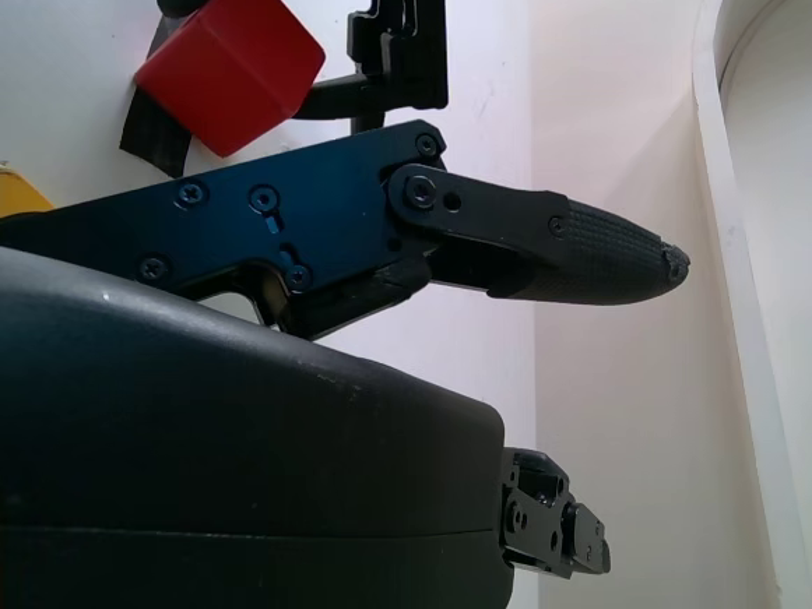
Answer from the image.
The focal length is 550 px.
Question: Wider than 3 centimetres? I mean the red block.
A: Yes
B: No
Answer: A

